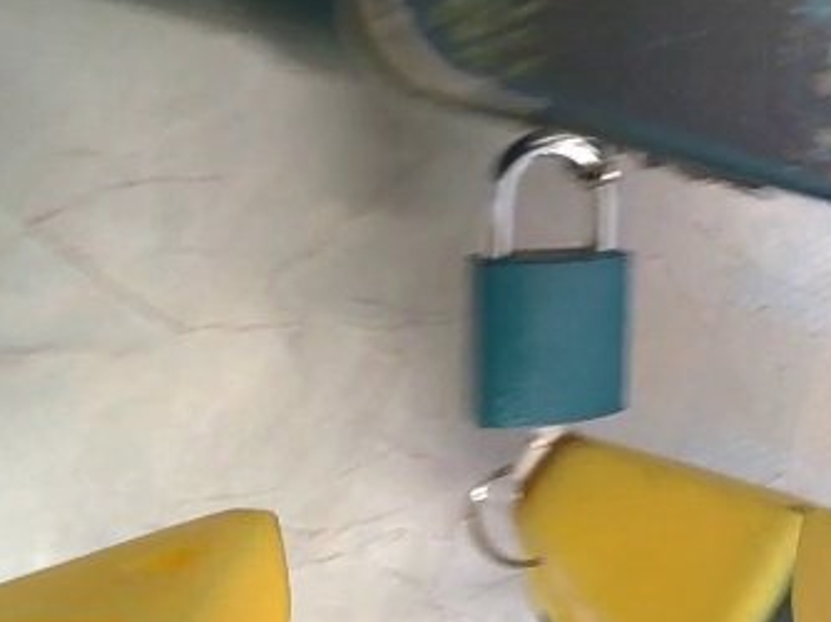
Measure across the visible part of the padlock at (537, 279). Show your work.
Real span ≈ 2.4 cm
Opposite edges: (473, 279), (628, 279)
Span in pixels = 628 − 473 = 155 px
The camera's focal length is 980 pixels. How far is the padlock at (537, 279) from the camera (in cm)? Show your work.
Depth = focal length × real span / span in pixels = 980 × 2.4 / 155 = 15.2 cm
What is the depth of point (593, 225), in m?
0.24
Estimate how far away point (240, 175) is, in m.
0.15
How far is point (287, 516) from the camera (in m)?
0.17
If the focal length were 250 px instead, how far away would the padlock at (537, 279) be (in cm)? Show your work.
Depth = focal length × real span / span in pixels = 250 × 2.4 / 155 = 3.9 cm
